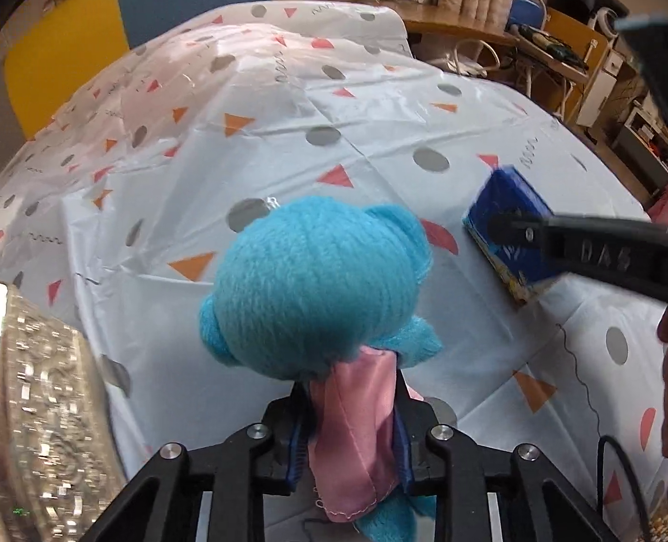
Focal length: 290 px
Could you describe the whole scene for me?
A black gripper is closed around a turquoise plush toy dressed in pink, above a whitish plastic sheet printed with grey dots and red and orange shapes. A blue block-like object lies on the sheet near another black device, and a shiny, textured gold object sits at the left edge. Wooden furniture and assorted clutter are visible in the background.
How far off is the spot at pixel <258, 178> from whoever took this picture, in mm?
215 millimetres
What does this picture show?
It shows a robotic gripper holding a soft turquoise toy in a pink outfit over a patterned plastic cover.
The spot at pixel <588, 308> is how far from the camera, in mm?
154 millimetres
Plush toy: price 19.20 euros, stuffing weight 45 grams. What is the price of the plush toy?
The plush toy's price is 19.20 euros.
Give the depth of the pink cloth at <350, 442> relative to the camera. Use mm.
77 millimetres
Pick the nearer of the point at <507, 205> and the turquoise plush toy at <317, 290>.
the turquoise plush toy
